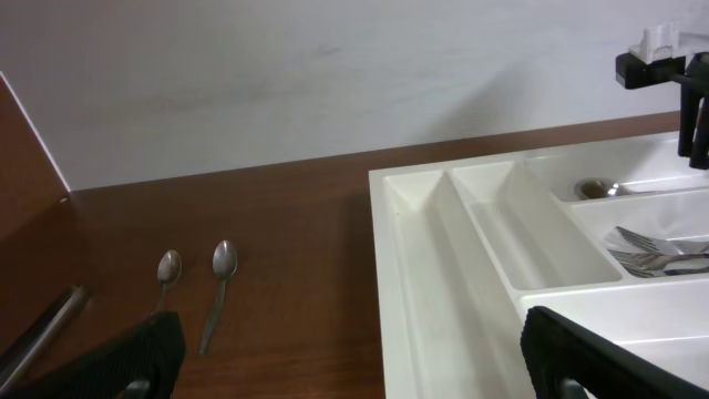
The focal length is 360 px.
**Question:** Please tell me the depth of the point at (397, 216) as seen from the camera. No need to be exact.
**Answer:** 0.44 metres

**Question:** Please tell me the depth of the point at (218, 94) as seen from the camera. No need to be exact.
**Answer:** 0.58 metres

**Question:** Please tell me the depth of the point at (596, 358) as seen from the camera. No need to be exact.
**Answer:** 0.07 metres

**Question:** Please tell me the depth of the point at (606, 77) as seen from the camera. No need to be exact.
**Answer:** 0.57 metres

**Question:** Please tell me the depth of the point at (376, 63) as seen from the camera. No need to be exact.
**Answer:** 0.56 metres

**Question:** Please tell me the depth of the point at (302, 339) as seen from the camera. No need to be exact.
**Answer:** 0.30 metres

